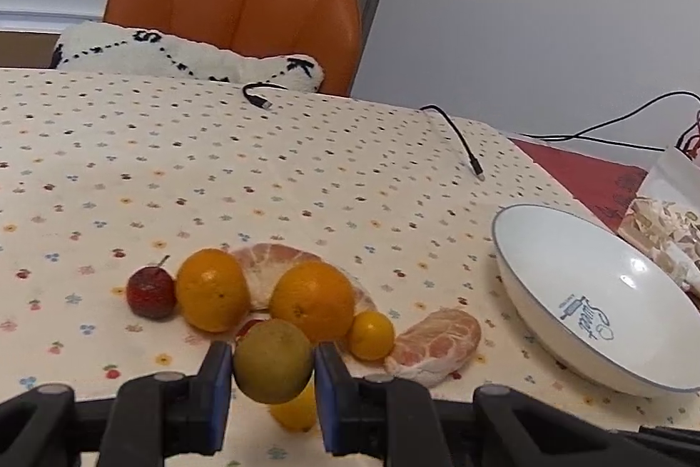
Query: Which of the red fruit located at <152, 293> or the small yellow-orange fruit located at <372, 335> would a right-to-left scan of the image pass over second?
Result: the red fruit
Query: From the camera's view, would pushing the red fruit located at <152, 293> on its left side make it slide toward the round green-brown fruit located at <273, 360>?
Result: yes
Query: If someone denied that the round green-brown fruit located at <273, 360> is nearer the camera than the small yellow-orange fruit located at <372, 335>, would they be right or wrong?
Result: wrong
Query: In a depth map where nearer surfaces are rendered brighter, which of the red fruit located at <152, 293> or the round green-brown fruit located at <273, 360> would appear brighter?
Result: the round green-brown fruit
